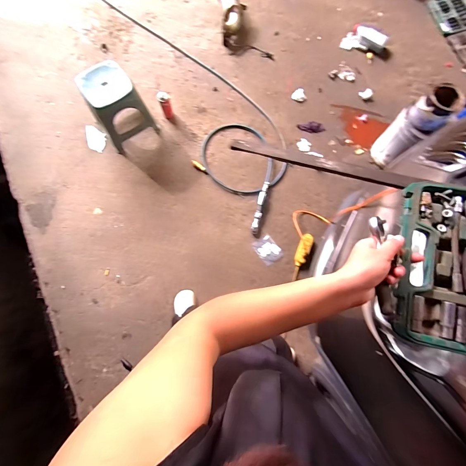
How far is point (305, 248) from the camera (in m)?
1.439
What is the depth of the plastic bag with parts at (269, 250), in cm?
149.7
